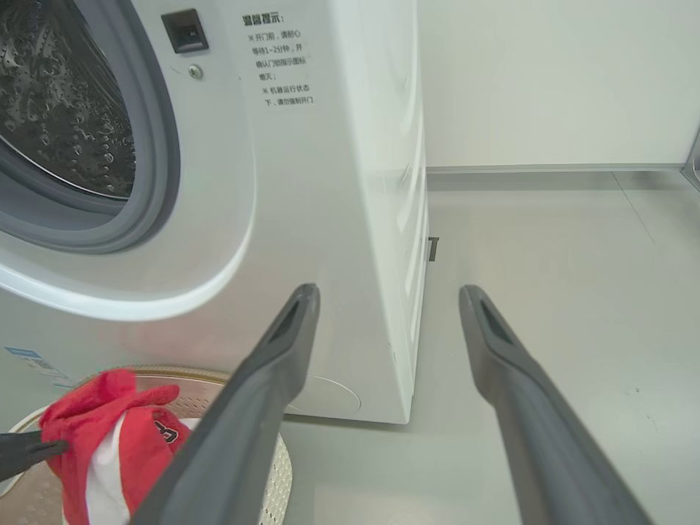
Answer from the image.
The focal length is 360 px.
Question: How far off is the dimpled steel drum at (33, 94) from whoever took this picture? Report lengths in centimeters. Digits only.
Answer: 53.1

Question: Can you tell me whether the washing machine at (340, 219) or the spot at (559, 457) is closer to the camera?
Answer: spot at (559, 457)

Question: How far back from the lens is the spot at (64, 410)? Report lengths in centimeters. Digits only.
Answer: 30.4

